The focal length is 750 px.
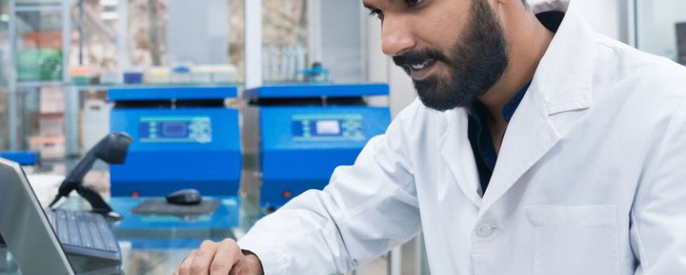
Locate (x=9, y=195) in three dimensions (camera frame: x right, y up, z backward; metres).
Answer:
(-0.33, -0.06, -0.72)

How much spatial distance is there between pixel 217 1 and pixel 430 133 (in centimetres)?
228

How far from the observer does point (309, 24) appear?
3.37 meters

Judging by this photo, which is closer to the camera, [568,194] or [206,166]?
[568,194]

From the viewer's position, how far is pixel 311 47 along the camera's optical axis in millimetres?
3380

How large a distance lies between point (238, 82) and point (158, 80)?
353 millimetres

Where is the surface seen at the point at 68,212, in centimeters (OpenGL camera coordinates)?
(-64, -17, -168)

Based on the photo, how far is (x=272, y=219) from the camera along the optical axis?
116cm

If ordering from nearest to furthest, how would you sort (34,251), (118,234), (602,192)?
(34,251) → (602,192) → (118,234)

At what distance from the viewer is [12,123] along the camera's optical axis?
3200mm

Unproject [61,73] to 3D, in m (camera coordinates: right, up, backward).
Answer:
(-1.26, 0.29, -3.24)

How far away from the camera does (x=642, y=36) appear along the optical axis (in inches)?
108

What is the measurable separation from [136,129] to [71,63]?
42.4 inches

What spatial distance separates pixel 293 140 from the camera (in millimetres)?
2377

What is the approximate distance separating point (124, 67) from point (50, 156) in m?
0.52

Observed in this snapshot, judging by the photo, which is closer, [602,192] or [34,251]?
[34,251]

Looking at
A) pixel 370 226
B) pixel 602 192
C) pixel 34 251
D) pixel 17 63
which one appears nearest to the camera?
pixel 34 251

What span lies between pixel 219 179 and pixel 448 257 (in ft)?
4.63

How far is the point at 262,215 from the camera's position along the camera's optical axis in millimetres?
1974

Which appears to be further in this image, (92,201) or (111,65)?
(111,65)

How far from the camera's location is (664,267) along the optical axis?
767 millimetres

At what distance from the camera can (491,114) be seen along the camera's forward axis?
1.14 m

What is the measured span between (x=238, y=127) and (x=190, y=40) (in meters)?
1.01
